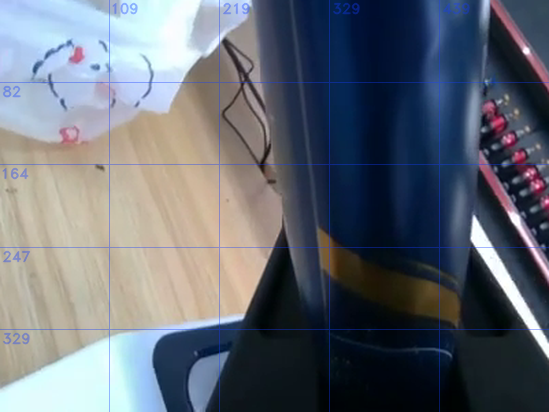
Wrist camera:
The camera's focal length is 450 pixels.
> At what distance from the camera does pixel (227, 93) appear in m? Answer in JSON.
{"value_m": 0.531}
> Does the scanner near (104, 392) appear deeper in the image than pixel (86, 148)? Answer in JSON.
{"value": false}
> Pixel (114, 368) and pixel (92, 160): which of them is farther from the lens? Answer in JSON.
{"value": "pixel (92, 160)"}
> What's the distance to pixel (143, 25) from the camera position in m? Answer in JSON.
{"value_m": 0.272}
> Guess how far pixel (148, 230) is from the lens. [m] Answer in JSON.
{"value_m": 0.284}
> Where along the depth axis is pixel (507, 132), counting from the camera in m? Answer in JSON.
{"value_m": 1.782}
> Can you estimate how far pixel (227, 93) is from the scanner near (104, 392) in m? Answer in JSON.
{"value_m": 0.432}
